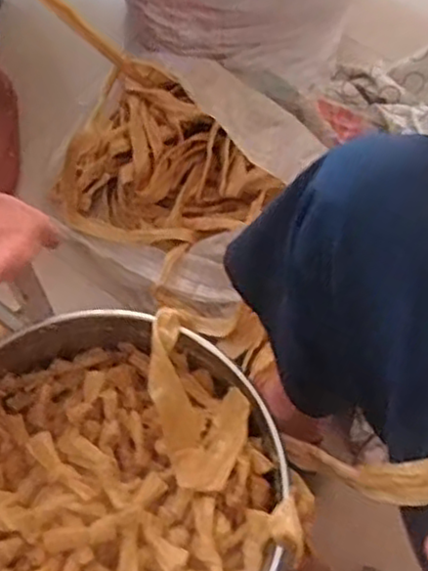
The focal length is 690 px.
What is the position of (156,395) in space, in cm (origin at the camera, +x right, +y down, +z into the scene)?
(-4.8, 9.0, 56.0)

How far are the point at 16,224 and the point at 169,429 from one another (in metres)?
0.206

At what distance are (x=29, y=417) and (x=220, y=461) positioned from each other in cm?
17.4

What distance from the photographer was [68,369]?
625 mm

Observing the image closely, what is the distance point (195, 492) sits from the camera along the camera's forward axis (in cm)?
55.1

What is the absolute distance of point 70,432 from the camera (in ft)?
1.909

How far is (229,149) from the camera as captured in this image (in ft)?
2.902

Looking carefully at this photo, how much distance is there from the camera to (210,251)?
836 millimetres

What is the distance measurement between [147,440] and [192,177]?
43.8 centimetres

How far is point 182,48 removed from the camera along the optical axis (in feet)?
3.300

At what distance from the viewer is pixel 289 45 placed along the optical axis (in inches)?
38.62

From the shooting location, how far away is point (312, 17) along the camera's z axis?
96.0cm

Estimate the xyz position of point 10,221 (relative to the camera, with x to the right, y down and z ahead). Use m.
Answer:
(-0.148, -0.046, 0.491)

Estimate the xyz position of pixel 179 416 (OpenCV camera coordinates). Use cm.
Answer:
(-2.9, 10.7, 56.1)

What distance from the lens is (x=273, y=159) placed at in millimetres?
831

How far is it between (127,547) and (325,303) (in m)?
0.245
